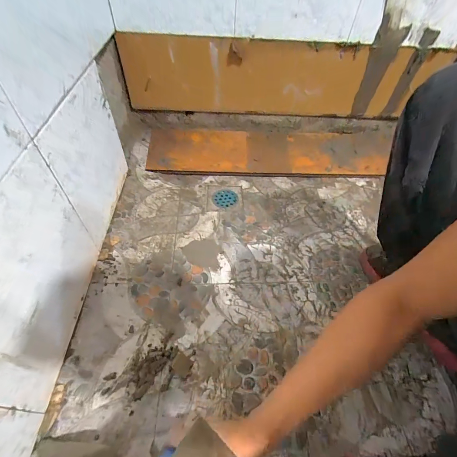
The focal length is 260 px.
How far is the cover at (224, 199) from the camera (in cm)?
76.7
